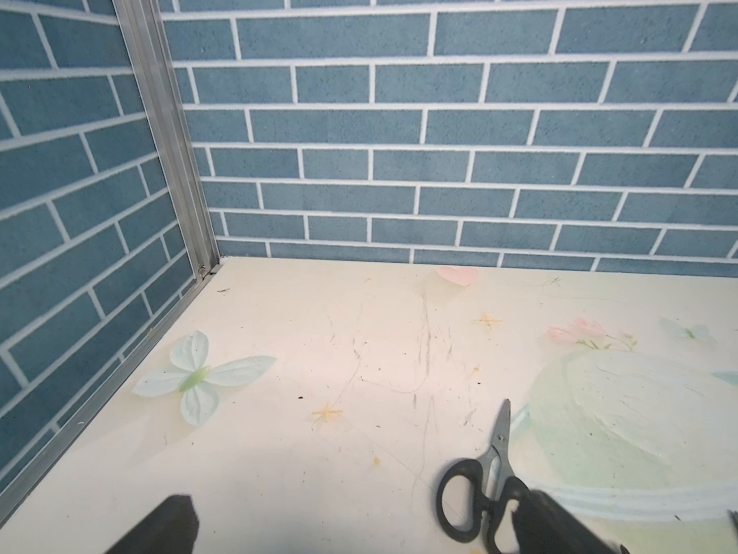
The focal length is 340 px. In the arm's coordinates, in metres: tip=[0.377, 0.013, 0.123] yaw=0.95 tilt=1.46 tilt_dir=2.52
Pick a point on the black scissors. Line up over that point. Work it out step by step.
Black scissors: pixel (471, 469)
Going straight down, the gripper lands: below the picture
Error right in the picture ≈ 0.078 m
Error up in the picture ≈ 0.079 m
Picture right, in the arm's axes = (cos(yaw), sin(yaw)) = (cos(0.95), sin(0.95)) = (0.582, 0.813)
Picture up, in the arm's axes = (-sin(yaw), cos(yaw)) = (-0.813, 0.582)
Move = error right × picture right + error up × picture up = 0.078 × (0.582, 0.813) + 0.079 × (-0.813, 0.582) = (-0.019, 0.109) m
New position = tip + move = (0.377, 0.013) + (-0.019, 0.109) = (0.358, 0.122) m
Distance to move = √((-0.019)² + 0.109²) = 0.111 m
Lined up to begin with (within 0.02 m)? 0.111 ≥ 0.02, so no
